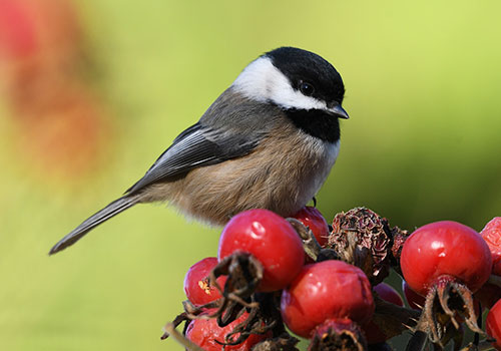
Tell me if the rose hip near (446, 274) would slide into a 4.2 centimeters opening without touching the sides. (yes/no) -> yes
how long the red berry near (326, 296) in real life -> about 2.5 centimeters
What's the end-to-end length of the rose hip near (446, 274)? -> about 3.4 centimeters
